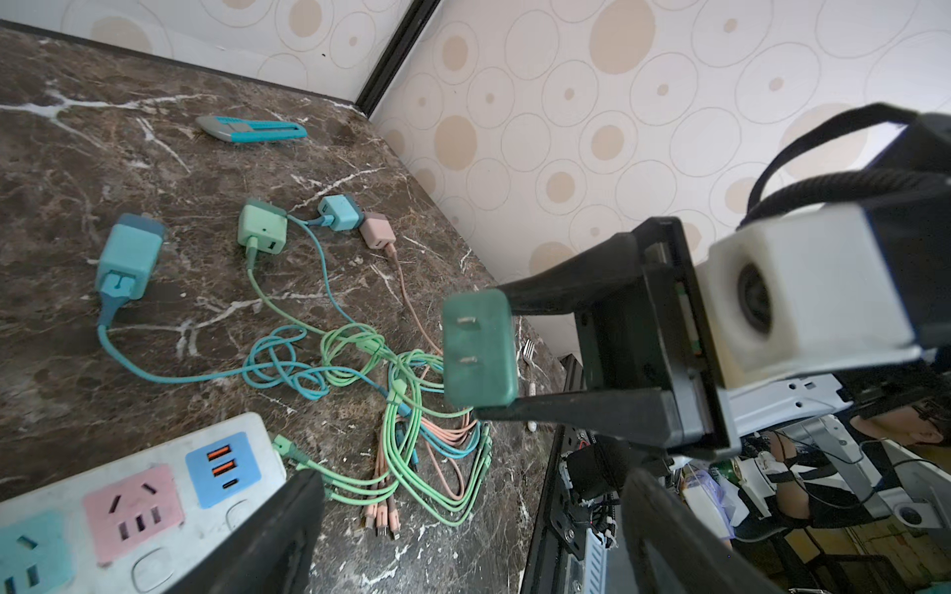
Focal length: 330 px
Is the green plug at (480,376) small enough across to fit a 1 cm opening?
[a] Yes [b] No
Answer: [b] No
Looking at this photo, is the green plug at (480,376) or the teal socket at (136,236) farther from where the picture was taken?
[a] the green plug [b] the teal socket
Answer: [b] the teal socket
